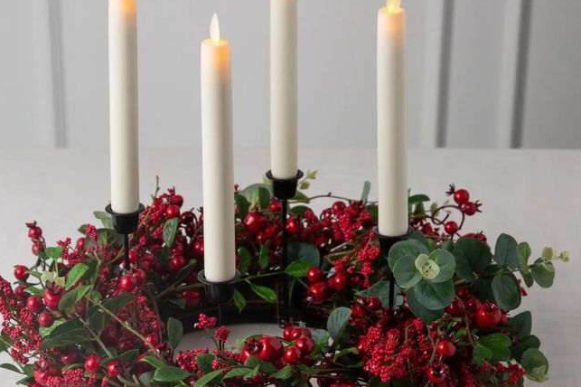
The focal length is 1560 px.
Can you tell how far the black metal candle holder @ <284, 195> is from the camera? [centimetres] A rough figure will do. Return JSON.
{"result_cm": 147}
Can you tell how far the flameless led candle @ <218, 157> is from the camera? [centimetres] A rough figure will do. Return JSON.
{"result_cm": 126}
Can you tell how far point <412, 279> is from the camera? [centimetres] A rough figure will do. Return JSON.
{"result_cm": 127}
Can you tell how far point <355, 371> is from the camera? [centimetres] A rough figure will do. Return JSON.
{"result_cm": 130}
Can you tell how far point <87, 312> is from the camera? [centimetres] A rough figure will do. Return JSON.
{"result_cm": 134}
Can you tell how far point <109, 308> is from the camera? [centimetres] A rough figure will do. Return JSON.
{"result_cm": 133}
